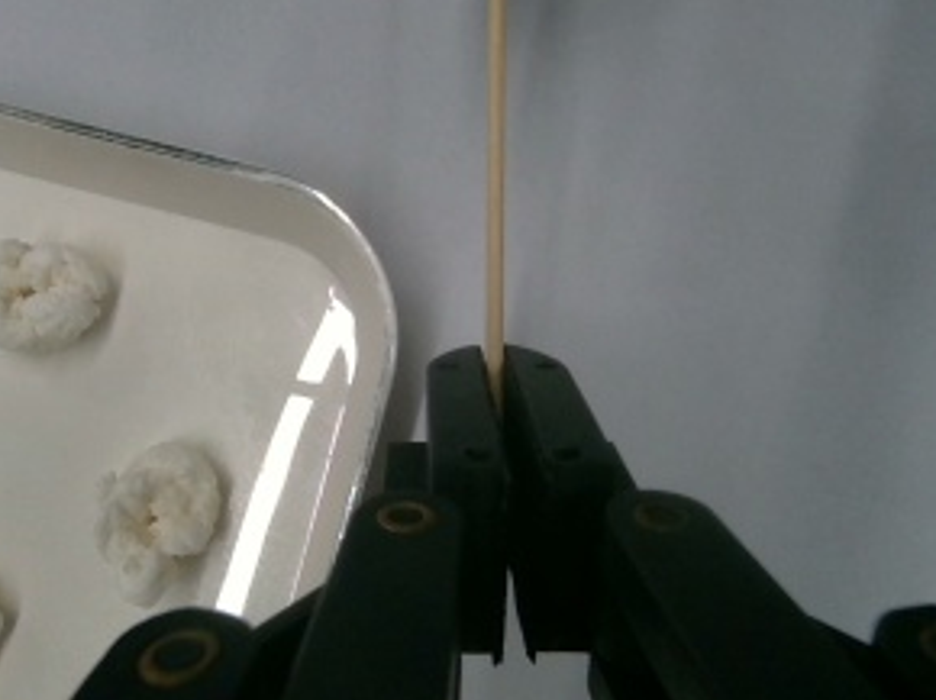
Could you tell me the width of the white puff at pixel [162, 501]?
2.4 centimeters
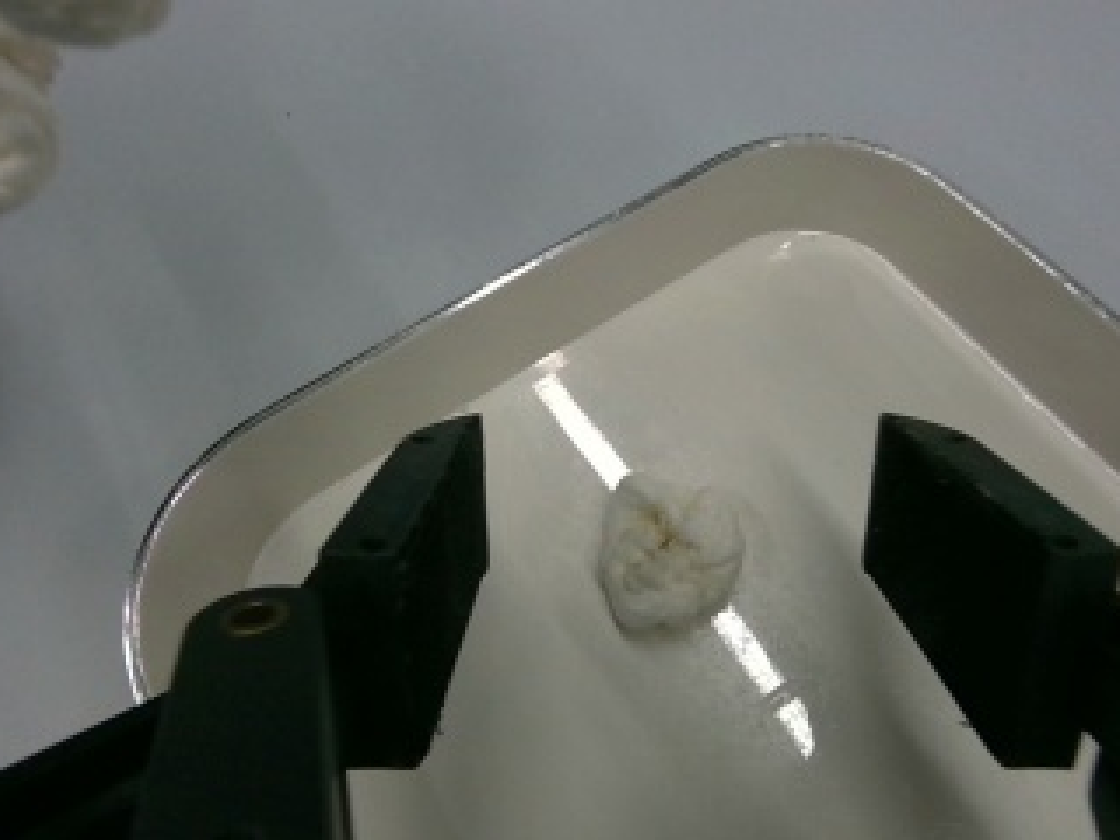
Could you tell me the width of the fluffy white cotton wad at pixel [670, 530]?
2.1 centimeters
